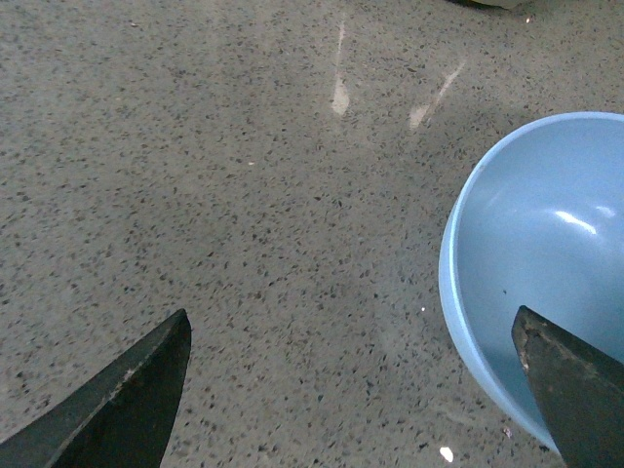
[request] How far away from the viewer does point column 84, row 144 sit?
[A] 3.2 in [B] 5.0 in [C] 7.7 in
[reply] [C]
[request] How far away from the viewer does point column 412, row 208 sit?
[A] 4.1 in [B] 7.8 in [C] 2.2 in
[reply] [B]
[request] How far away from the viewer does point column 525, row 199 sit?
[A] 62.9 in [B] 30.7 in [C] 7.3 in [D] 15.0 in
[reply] [C]
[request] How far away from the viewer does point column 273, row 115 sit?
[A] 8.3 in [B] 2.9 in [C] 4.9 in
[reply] [A]
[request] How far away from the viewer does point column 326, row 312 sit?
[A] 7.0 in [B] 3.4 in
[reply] [A]
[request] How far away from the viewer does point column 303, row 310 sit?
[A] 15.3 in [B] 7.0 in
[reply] [B]
